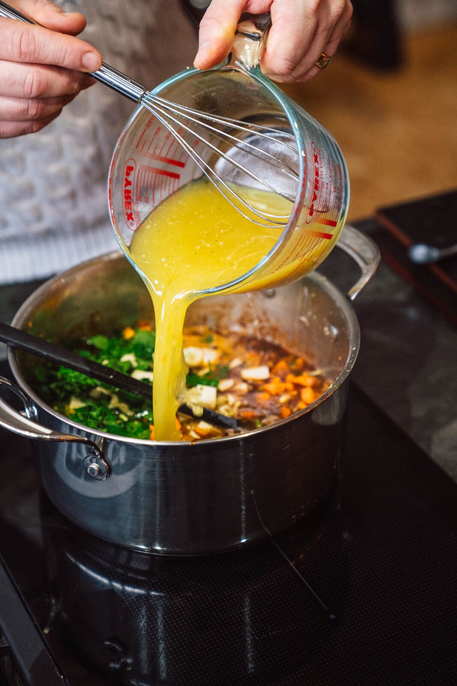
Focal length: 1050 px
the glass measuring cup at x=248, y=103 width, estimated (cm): 15.7
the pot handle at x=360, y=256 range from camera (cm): 79.7
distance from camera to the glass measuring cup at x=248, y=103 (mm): 725
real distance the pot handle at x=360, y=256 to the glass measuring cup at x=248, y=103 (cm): 15.0
